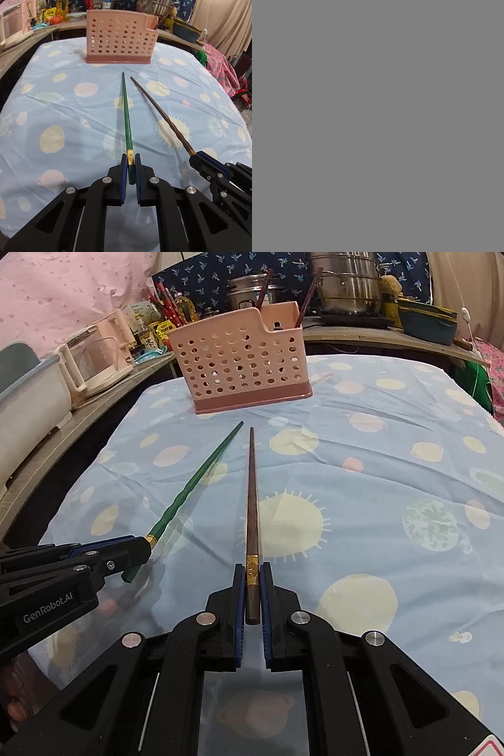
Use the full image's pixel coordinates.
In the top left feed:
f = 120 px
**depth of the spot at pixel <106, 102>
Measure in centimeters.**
The camera is 20.6 centimeters from the spot at pixel <106, 102>.

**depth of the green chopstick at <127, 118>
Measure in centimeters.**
The camera is 17.4 centimeters from the green chopstick at <127, 118>.

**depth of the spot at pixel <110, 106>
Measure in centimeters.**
The camera is 20.3 centimeters from the spot at pixel <110, 106>.

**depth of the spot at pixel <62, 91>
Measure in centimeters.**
The camera is 20.6 centimeters from the spot at pixel <62, 91>.

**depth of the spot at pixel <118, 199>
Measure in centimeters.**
The camera is 6.6 centimeters from the spot at pixel <118, 199>.

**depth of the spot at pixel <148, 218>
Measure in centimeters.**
The camera is 11.5 centimeters from the spot at pixel <148, 218>.

